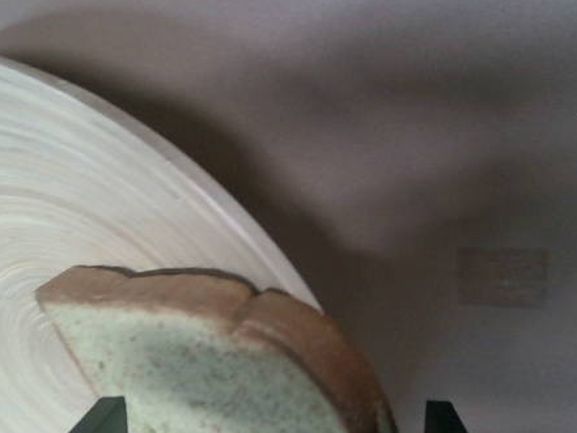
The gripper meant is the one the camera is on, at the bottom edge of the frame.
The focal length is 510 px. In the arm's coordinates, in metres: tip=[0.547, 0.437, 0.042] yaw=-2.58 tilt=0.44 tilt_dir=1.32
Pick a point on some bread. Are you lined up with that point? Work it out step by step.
Bread: at (263, 432)
Where the gripper would land: (281, 412)
Offset right in the image ≈ -0.002 m
Offset up in the image ≈ -0.001 m
Image right, in the arm's axes = (cos(yaw), sin(yaw)) = (cos(-2.58), sin(-2.58)) = (-0.846, -0.533)
Image up, in the arm's axes = (-sin(yaw), cos(yaw)) = (0.533, -0.846)
Move = offset right * image right + offset up * image up = -0.002 * (-0.846, -0.533) + (-0.001) * (0.533, -0.846) = (0.001, 0.002) m
Goal = tip + move = (0.547, 0.437) + (0.001, 0.002) = (0.548, 0.439) m
Length of the move = sqrt(0.001^2 + 0.002^2) = 0.002 m
Lined up (within 0.02 m)? 0.002 < 0.02, so yes
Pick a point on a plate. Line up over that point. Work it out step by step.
Plate: at (25, 179)
Where the gripper would land: (281, 412)
Offset right in the image ≈ -0.107 m
Offset up in the image ≈ 0.063 m
Image right, in the arm's axes = (cos(yaw), sin(yaw)) = (cos(-2.58), sin(-2.58)) = (-0.846, -0.533)
Image up, in the arm's axes = (-sin(yaw), cos(yaw)) = (0.533, -0.846)
Move = offset right * image right + offset up * image up = -0.107 * (-0.846, -0.533) + 0.063 * (0.533, -0.846) = (0.124, 0.004) m
Goal = tip + move = (0.547, 0.437) + (0.124, 0.004) = (0.671, 0.441) m
Length of the move = sqrt(0.124^2 + 0.004^2) = 0.124 m
Lined up before moving (within 0.02 m)? 0.124 >= 0.02, so no
